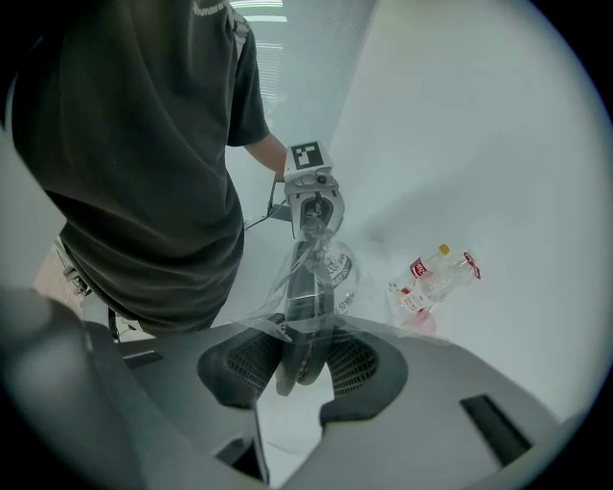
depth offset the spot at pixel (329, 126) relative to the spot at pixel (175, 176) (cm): 80.2
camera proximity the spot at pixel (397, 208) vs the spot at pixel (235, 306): spot at pixel (235, 306)
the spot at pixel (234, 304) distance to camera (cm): 32.6
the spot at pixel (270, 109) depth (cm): 85.4
